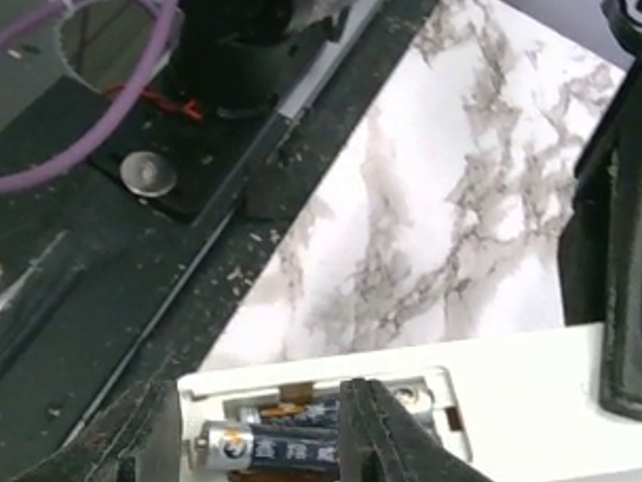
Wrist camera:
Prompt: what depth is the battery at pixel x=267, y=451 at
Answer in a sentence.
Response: Measured from the camera, the battery at pixel x=267, y=451 is 16.4 centimeters away.

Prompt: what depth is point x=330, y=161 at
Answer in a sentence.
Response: Measured from the camera, point x=330, y=161 is 51.2 centimeters away.

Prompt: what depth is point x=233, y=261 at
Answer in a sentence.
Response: Measured from the camera, point x=233, y=261 is 44.8 centimeters away.

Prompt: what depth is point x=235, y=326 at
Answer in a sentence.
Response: Measured from the camera, point x=235, y=326 is 41.9 centimeters away.

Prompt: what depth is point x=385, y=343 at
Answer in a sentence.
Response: Measured from the camera, point x=385, y=343 is 44.2 centimeters away.

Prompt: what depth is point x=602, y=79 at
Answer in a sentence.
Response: Measured from the camera, point x=602, y=79 is 64.3 centimeters away.

